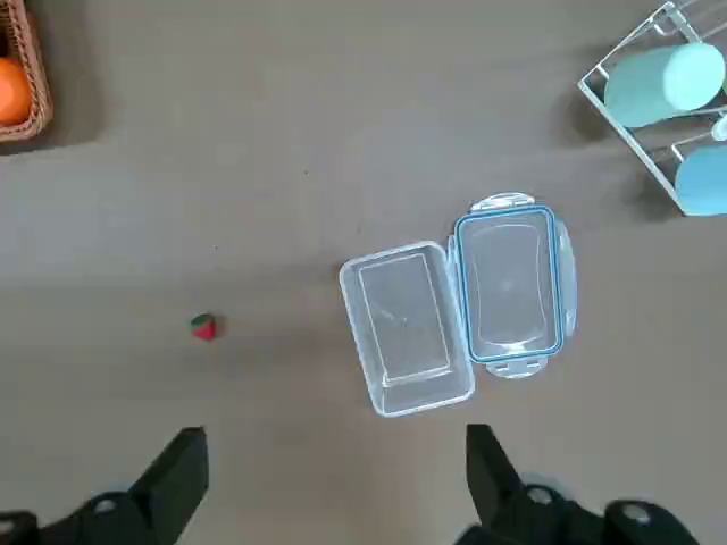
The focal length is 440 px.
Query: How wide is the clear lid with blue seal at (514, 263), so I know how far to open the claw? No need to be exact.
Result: 15 cm
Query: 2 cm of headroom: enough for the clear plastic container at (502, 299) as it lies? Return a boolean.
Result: false
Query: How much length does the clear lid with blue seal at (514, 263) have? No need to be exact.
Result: 24 cm
